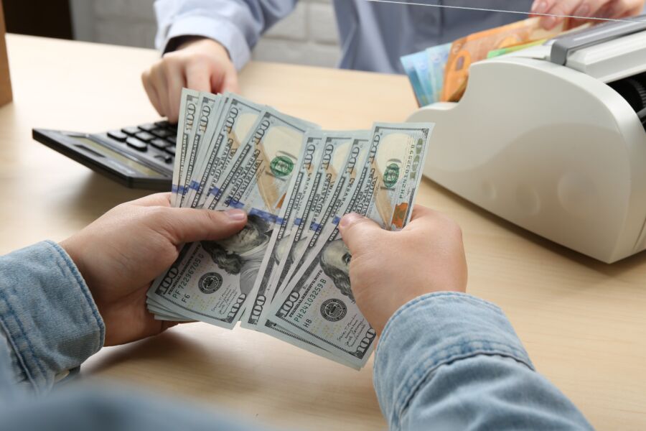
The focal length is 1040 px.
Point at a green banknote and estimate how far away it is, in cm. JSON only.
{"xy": [329, 261], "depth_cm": 71.6}
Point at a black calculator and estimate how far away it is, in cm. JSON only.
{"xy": [121, 152], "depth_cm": 87.2}
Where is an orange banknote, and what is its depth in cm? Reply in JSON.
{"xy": [482, 48], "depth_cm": 91.1}
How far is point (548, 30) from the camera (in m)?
0.883
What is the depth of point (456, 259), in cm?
67.5
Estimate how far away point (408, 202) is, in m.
0.724
